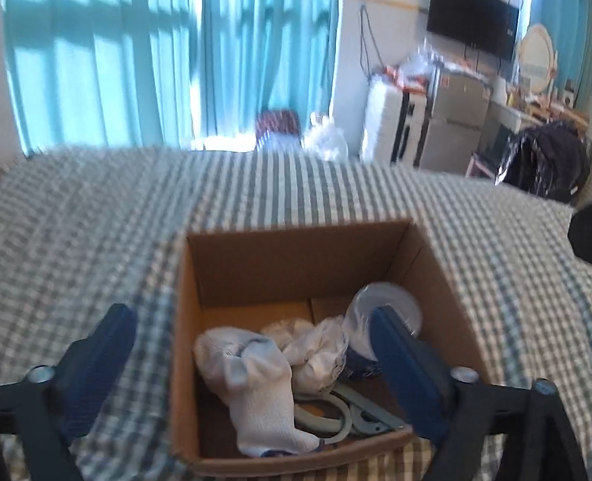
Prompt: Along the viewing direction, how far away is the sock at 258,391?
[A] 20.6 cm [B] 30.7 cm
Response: A

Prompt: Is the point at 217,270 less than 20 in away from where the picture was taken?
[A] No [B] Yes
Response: B

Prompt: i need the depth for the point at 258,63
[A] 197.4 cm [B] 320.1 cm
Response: A

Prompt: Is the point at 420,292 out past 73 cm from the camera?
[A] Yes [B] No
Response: B

